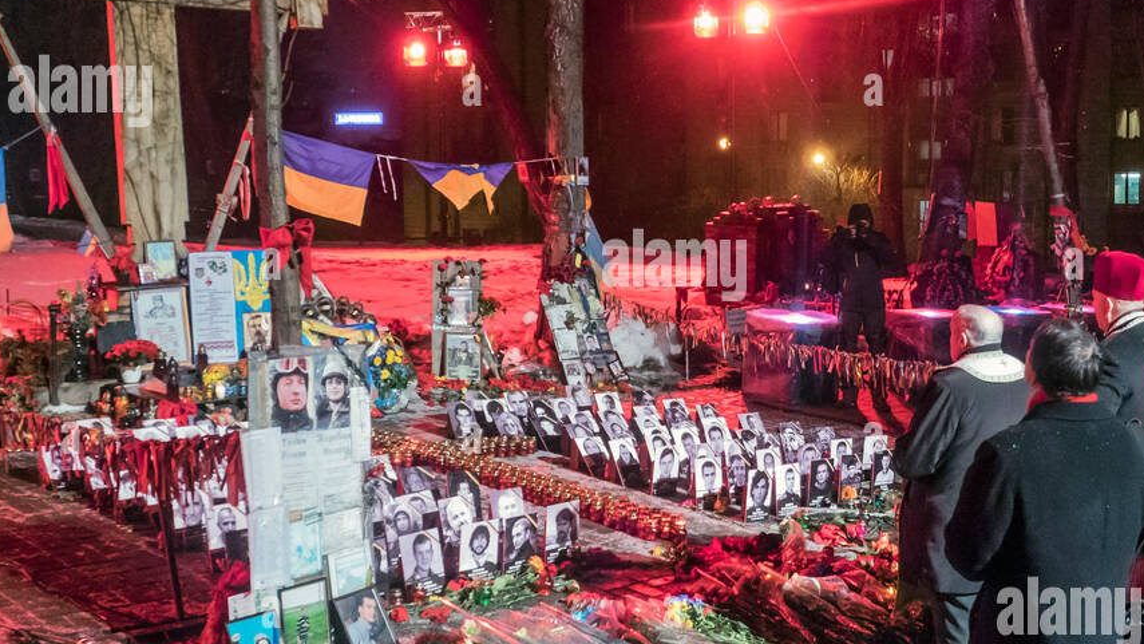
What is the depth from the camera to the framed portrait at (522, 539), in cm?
797.3
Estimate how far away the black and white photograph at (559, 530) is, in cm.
833.6
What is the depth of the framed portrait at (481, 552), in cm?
778.5
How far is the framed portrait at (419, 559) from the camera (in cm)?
757.4
